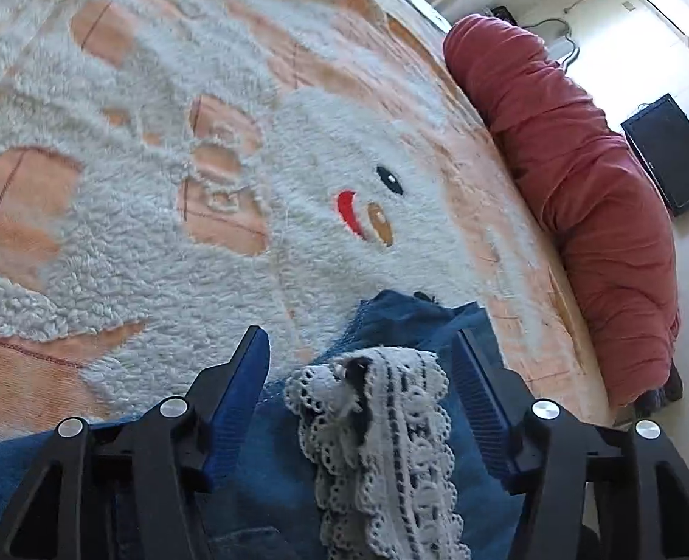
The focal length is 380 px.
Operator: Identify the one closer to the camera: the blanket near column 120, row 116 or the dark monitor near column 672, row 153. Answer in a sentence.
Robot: That would be the blanket.
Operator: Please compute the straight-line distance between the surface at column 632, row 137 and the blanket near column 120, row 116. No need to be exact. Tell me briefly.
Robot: Roughly 283 cm.
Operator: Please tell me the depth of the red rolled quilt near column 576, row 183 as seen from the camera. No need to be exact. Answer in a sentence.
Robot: That's 66 cm.
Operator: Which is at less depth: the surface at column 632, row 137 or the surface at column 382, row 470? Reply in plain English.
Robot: The surface at column 382, row 470, by the look of it.
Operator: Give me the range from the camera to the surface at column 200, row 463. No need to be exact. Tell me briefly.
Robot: Somewhere near 7 cm.
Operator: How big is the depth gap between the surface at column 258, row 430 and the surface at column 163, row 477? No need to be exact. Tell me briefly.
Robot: 6 cm, approximately.
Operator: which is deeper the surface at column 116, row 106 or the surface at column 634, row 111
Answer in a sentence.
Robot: The surface at column 634, row 111 is further away.
